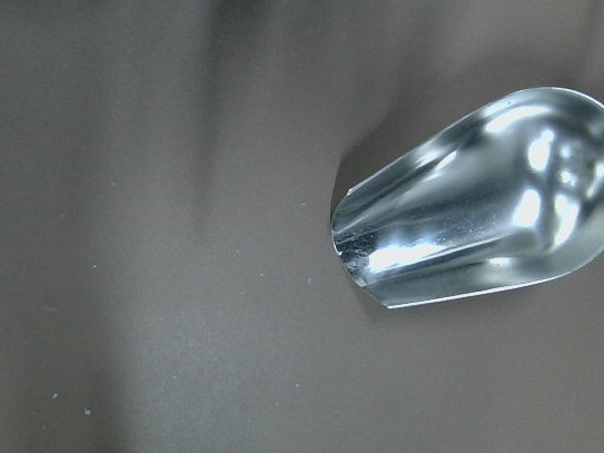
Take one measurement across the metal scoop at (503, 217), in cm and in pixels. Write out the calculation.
Real size ~ 9.5 cm
Opposite edges: (456, 123), (536, 283)
Size in pixels = sqrt((536 - 456)**2 + (283 - 123)**2) = 179 px
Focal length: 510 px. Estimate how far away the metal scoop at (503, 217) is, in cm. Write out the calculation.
Depth = focal length * real size / size in pixels = 510 * 9.5 / 179 = 27.1 cm
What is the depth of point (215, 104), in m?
0.260
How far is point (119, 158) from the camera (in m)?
0.260
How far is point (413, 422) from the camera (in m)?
0.315
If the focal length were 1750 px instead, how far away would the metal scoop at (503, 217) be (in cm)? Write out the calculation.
Depth = focal length * real size / size in pixels = 1750 * 9.5 / 179 = 92.9 cm
